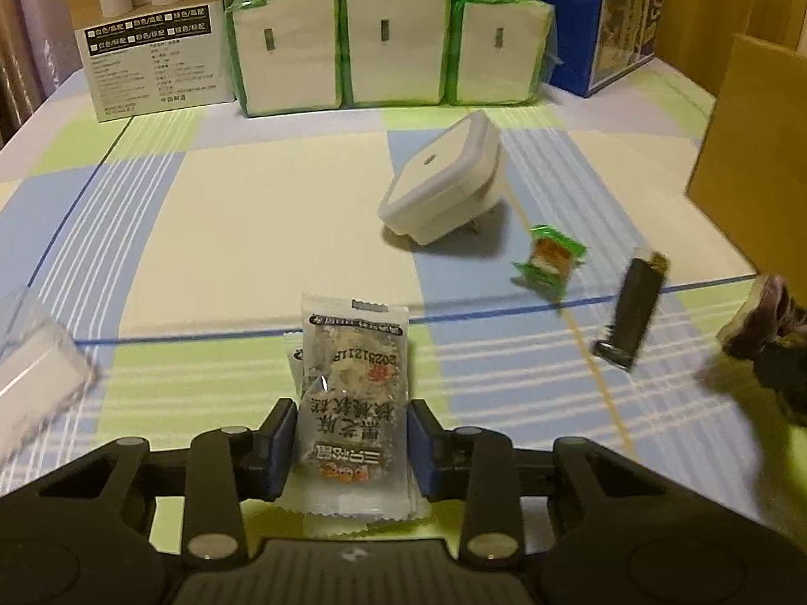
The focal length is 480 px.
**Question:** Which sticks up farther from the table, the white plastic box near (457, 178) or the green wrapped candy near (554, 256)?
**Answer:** the white plastic box

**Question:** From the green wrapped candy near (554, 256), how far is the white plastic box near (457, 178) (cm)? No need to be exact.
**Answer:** about 6 centimetres

